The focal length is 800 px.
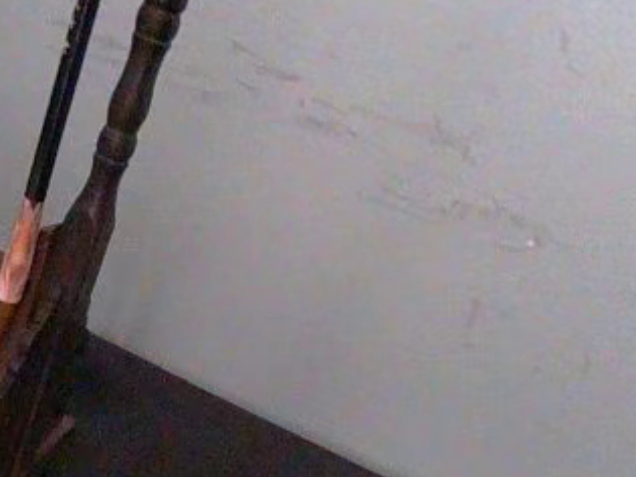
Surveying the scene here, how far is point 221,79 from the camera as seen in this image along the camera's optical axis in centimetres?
41.7

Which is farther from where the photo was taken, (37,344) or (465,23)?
(465,23)

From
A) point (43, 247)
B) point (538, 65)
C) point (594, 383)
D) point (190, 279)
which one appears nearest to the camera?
point (43, 247)

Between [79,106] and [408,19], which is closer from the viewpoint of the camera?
[408,19]

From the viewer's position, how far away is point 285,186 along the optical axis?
0.42 meters

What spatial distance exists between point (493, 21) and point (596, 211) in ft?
0.34

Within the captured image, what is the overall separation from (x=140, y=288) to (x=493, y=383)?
205 millimetres

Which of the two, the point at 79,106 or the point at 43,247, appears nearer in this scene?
the point at 43,247

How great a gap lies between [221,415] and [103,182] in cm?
21.0

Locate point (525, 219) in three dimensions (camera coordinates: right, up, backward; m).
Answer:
(0.102, 0.009, -0.403)

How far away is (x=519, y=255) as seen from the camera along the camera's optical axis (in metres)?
0.41

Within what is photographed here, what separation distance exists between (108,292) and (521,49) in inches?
10.21

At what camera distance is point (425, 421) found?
0.44 meters

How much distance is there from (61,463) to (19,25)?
23.7 centimetres

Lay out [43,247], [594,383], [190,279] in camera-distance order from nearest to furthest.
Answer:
[43,247] < [594,383] < [190,279]

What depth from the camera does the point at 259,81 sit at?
41.3 centimetres

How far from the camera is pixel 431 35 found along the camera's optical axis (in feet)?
1.28

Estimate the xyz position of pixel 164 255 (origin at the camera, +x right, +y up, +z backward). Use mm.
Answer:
(-87, -10, -448)

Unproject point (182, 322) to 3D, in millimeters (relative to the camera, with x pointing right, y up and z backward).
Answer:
(-79, -49, -456)

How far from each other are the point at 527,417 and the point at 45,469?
25.0cm

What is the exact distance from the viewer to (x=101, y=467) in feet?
1.18

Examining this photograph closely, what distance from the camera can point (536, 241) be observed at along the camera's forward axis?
40.5 centimetres

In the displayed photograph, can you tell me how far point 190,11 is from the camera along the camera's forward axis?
0.41 meters
